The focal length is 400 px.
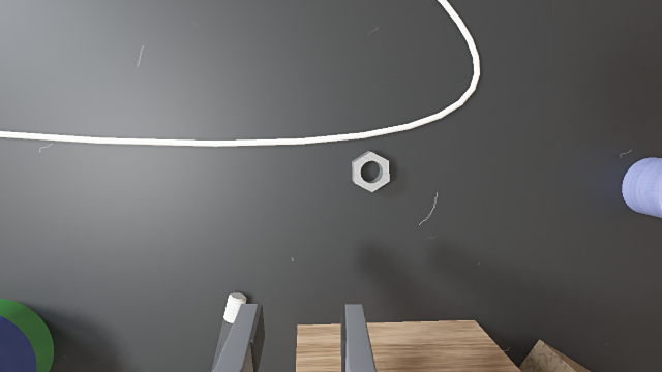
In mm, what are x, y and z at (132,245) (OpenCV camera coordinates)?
(-112, 34, 223)

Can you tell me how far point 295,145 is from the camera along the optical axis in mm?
222

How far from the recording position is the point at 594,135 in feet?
0.763

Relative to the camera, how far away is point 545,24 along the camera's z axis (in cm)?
22.2

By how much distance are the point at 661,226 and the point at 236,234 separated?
25.7cm

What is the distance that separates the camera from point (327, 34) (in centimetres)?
21.5

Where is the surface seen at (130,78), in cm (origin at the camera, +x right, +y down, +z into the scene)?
(-10.7, -5.8, 21.2)

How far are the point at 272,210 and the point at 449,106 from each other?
0.379ft

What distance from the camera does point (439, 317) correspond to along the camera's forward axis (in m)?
0.241

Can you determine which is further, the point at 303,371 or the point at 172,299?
the point at 172,299

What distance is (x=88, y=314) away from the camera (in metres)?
0.227

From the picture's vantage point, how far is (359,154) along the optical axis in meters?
0.225

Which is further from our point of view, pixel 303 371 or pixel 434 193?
pixel 434 193

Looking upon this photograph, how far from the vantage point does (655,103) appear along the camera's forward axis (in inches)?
9.15

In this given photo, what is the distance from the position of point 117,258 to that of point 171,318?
0.151 feet

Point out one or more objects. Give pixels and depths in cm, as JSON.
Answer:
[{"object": "nut", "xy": [380, 178], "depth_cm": 21.9}]

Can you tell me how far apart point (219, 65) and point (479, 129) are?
15.0 cm

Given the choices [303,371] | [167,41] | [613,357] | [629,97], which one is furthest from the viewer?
[613,357]
